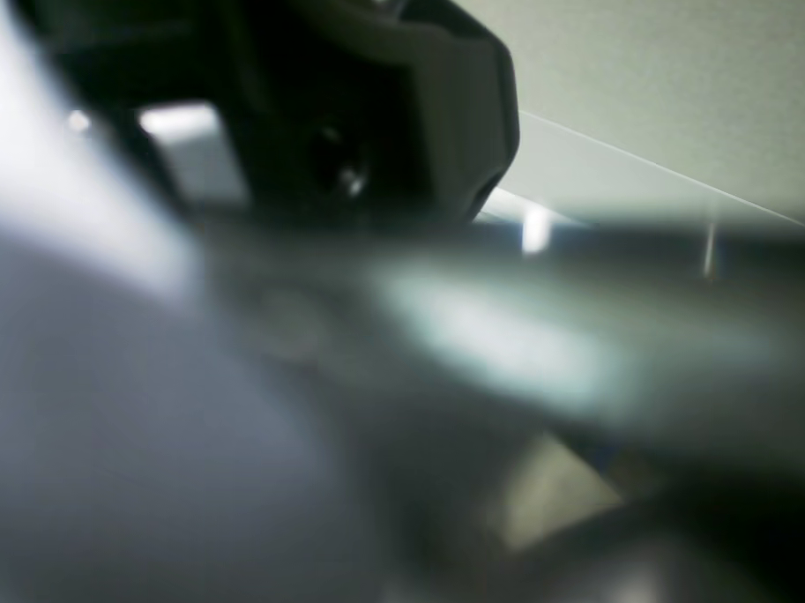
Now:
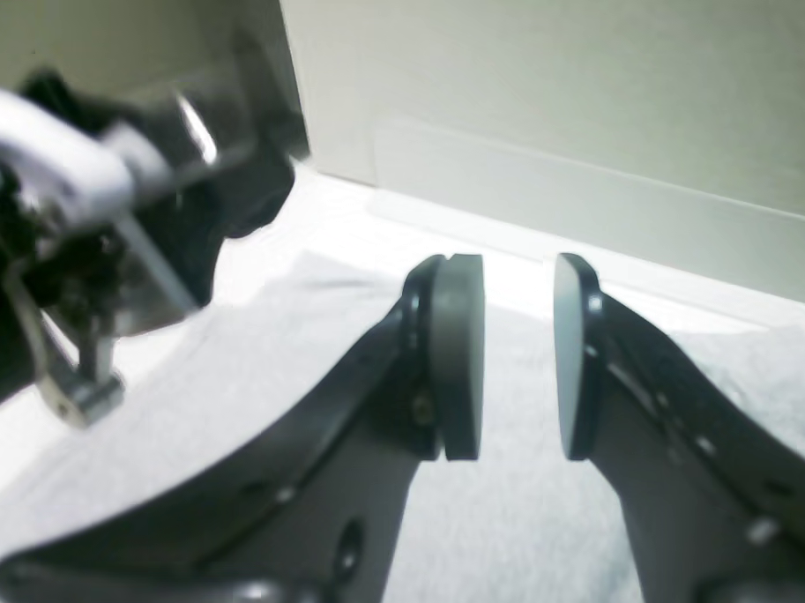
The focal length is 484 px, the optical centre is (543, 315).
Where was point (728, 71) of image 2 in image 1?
[783, 34]
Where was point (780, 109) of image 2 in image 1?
out of view
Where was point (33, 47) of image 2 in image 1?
out of view
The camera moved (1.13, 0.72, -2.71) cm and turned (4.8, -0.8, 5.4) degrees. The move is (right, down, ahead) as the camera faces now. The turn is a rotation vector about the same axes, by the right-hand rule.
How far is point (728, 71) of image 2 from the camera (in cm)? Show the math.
In image 1: (783, 34)
Lens distortion: small
Without the rotation = (783, 34) rotated by (-4.8, 0.8, -5.4) degrees = (756, 64)
Parallax in x = 756 - 728 = 28 px
Pixels from centre = 756 - 543 = 213 px
Depth = (focal length * move right - pixels from centre * move ahead) / parallax = (484 * 1.13 - 213 * (-2.71)) / 28 = (546.92 - (-577.23)) / 28 = 1124.15 / 28 = 40.1 cm
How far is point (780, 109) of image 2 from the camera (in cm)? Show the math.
In image 1: out of view, so can't triangulate
Depth ≈ 41.0 cm
